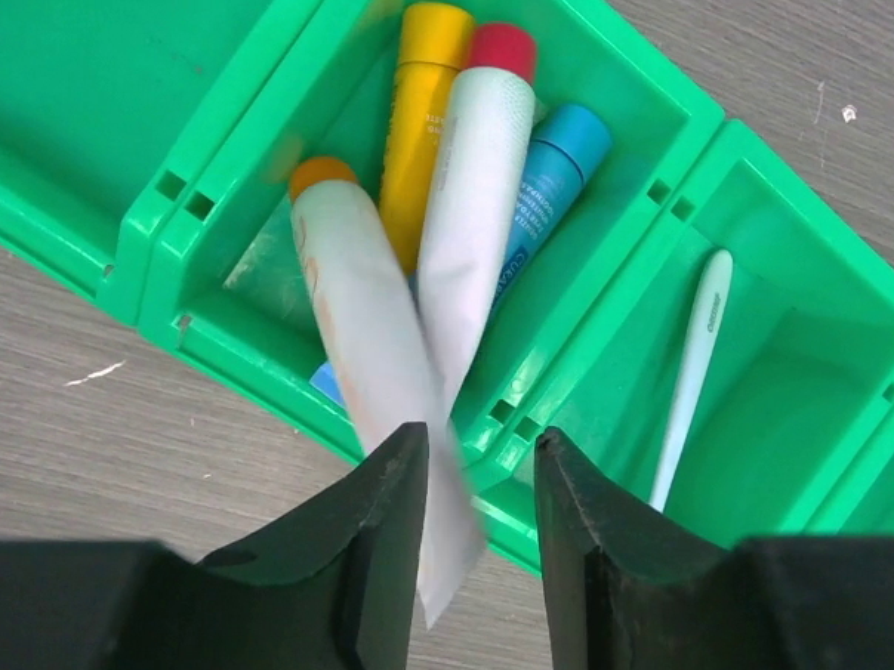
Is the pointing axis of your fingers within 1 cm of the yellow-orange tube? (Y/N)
N.
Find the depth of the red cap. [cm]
22.3 cm.
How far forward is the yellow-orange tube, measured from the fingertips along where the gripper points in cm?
15.9 cm.
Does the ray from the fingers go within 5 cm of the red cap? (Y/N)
Y.
